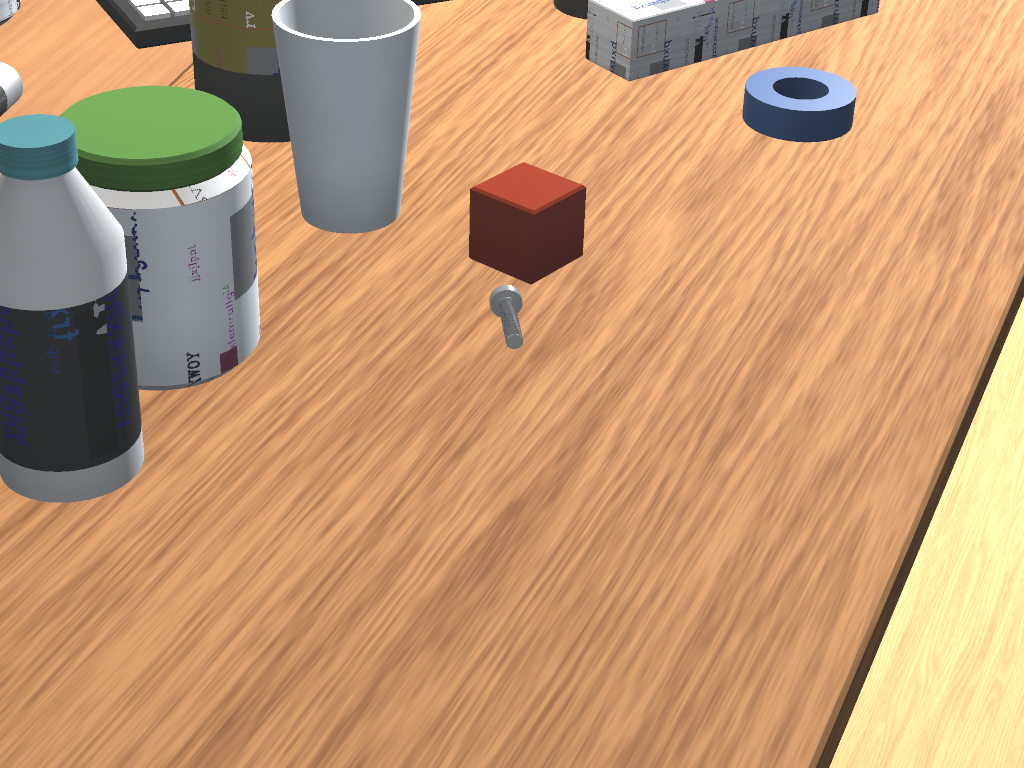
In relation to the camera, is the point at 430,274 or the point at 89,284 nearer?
the point at 89,284

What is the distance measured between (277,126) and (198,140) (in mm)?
259

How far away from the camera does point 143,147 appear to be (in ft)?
2.56

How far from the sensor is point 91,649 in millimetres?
683

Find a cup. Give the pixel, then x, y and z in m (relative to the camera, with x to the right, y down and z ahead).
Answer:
(348, 105), at (-0.079, -0.134, 0.915)

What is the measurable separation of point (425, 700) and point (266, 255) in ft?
1.10

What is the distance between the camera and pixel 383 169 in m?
0.94

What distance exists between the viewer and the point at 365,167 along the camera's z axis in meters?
0.94

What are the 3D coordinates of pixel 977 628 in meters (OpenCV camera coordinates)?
(0.416, 0.218, 1.699)

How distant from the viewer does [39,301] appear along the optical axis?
0.71m

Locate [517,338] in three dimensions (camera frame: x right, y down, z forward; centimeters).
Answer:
(0.2, -2.1, 85.8)

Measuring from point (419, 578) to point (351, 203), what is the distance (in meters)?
0.28

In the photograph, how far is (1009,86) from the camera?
114.2 centimetres

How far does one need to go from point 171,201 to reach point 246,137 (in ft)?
0.90

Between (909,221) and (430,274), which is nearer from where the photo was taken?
(430,274)

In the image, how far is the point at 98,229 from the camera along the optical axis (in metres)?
0.72

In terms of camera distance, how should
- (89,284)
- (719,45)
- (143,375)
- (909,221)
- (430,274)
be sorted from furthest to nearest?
1. (719,45)
2. (909,221)
3. (430,274)
4. (143,375)
5. (89,284)

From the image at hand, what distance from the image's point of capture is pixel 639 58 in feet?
3.70
